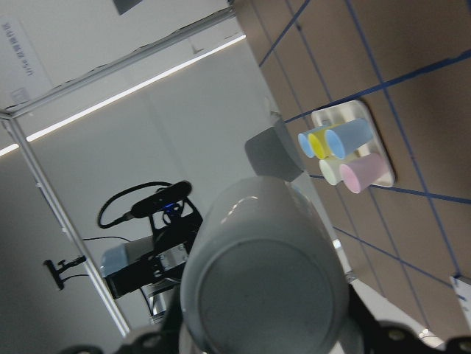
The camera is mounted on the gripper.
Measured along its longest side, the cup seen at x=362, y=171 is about 9.8 centimeters.
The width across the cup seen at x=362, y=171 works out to 6.5 centimeters.
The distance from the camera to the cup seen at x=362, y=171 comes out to 75.8 centimeters.
